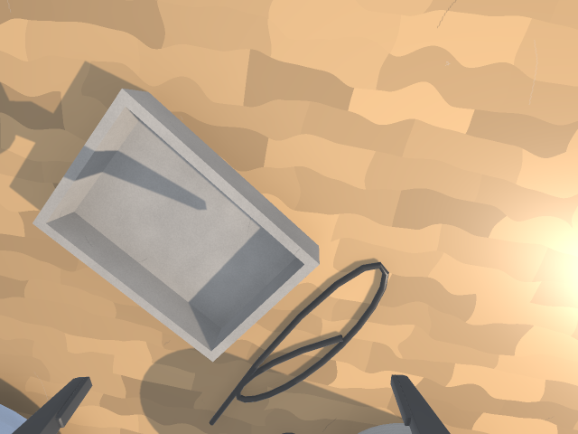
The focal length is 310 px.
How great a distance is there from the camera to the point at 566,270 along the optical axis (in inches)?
6.43

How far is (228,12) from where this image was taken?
13.9 cm

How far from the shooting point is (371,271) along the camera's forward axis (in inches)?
6.77

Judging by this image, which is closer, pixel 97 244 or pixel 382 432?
pixel 97 244

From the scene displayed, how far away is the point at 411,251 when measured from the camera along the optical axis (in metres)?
0.167

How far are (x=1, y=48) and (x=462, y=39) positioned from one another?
214 millimetres

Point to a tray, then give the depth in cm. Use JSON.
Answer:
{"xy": [175, 226], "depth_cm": 16.9}

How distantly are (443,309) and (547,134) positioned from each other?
101 millimetres

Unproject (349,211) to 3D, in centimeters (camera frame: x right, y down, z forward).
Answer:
(3.1, -0.3, 16.2)

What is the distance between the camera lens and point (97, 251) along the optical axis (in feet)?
0.535

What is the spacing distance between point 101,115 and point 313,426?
22.7cm

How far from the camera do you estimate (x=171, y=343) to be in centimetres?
19.8

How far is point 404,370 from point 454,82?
6.34 inches

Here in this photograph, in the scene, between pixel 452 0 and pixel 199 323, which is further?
pixel 199 323

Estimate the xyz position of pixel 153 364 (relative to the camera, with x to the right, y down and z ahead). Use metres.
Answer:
(-0.088, 0.096, 0.204)

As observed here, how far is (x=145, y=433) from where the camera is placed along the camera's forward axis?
224mm

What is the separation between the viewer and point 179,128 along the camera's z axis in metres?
0.145
